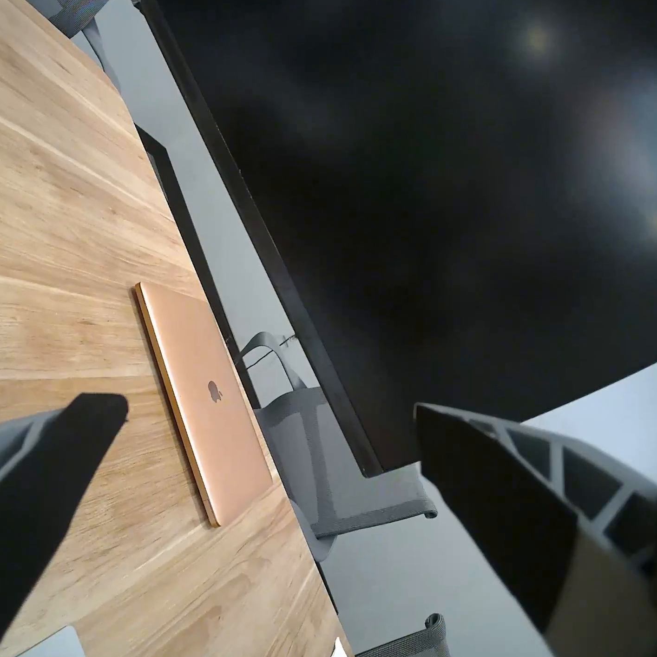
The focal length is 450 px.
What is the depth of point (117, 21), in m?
2.874
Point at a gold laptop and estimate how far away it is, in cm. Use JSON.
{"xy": [210, 408], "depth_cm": 58.0}
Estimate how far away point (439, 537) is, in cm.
199.7
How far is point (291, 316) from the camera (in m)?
0.298
